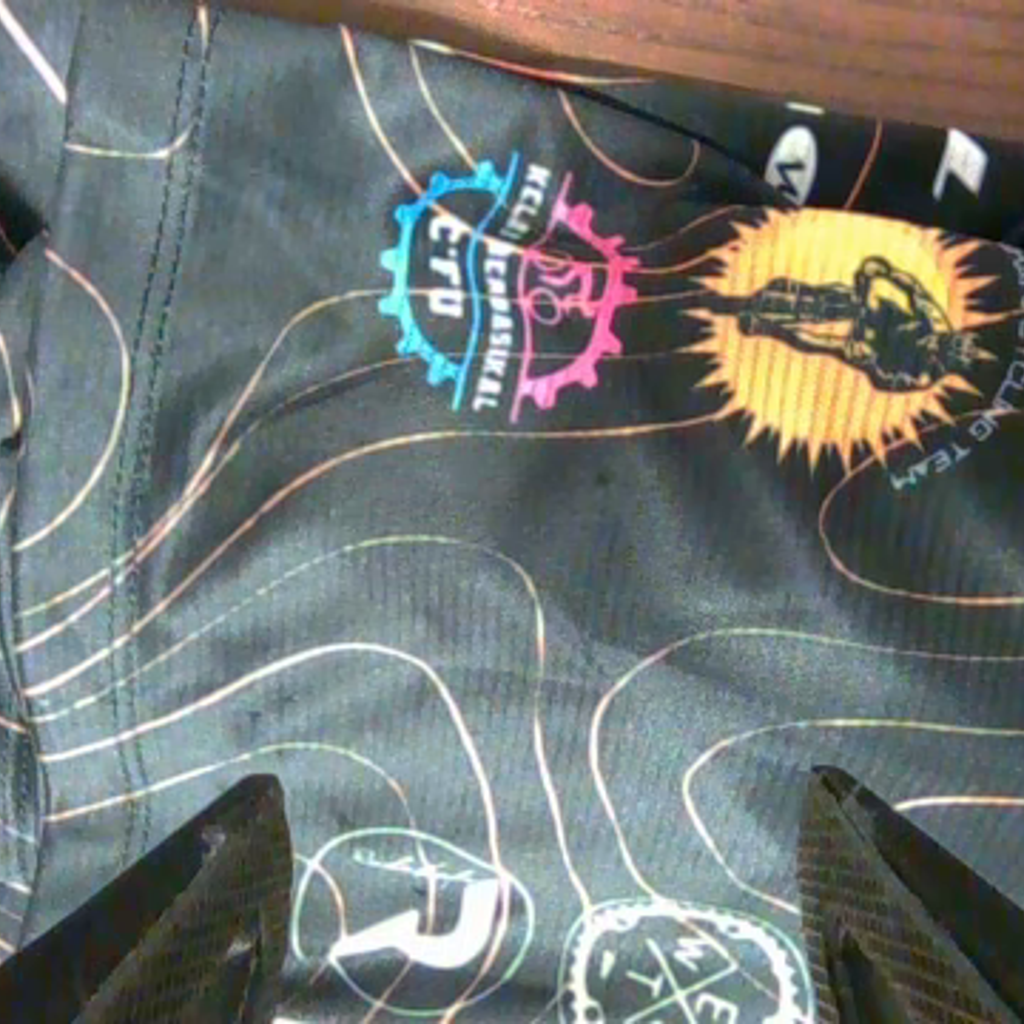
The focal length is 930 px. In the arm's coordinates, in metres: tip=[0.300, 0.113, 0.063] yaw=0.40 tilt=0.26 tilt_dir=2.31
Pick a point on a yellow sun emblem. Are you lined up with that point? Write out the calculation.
Yellow sun emblem: pixel (840, 317)
Spot straight below the gripper: (565, 680)
Error right in the picture ≈ 0.036 m
Error up in the picture ≈ 0.054 m
Picture right, in the arm's axes = (cos(yaw), sin(yaw)) = (cos(0.40), sin(0.40)) = (0.921, 0.389)
Picture up, in the arm's axes = (-sin(yaw), cos(yaw)) = (-0.389, 0.921)
Move = error right × picture right + error up × picture up = 0.036 × (0.921, 0.389) + 0.054 × (-0.389, 0.921) = (0.012, 0.064) m
Target = tip + move = (0.300, 0.113) + (0.012, 0.064) = (0.312, 0.177) m
Length of the move = √(0.012² + 0.064²) = 0.065 m
Lined up (within 0.02 m)? 0.065 ≥ 0.02, so no
